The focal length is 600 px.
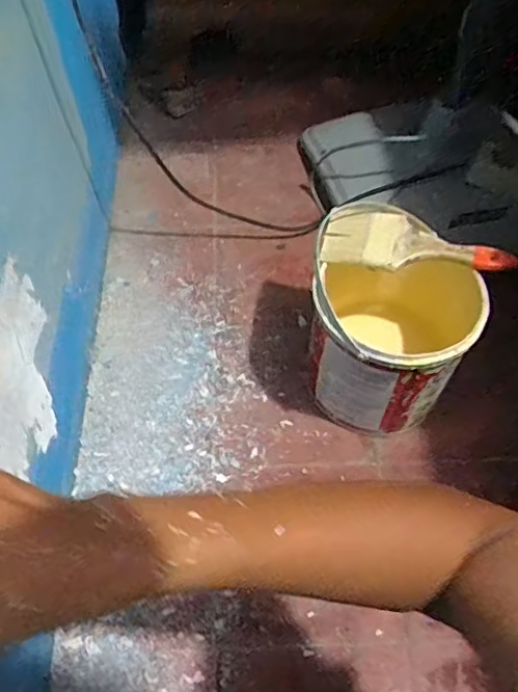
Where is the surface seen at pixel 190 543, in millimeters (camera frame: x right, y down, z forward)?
(-28, 82, 245)

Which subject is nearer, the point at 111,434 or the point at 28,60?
the point at 28,60

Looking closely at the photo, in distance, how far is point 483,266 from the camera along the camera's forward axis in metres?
0.69

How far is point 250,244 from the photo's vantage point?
0.92 meters

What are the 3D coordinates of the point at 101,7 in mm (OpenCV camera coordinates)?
(-275, -589, 1048)

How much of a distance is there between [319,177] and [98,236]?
1.238 ft

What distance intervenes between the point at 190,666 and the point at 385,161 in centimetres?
76.3

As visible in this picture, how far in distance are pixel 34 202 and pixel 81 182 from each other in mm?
195

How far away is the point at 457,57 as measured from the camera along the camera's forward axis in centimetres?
76.5

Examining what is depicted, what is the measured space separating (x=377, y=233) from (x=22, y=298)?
38.1cm

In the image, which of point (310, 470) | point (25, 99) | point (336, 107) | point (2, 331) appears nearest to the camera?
point (2, 331)

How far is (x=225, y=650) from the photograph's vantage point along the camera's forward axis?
0.62m

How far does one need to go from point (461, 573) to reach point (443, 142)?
693 millimetres

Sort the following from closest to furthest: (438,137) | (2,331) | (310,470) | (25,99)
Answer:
(2,331)
(25,99)
(310,470)
(438,137)

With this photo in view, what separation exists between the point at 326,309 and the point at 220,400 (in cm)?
22.5

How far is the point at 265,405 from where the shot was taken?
0.78m

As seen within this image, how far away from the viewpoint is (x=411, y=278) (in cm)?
71.6

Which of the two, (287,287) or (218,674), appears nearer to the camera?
(218,674)

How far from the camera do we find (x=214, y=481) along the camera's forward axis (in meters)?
0.72

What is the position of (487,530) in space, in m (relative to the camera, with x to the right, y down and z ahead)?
(0.121, 0.098, 0.316)

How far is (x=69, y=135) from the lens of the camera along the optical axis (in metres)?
0.74

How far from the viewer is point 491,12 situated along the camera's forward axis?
0.71 m

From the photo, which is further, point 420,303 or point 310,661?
point 420,303
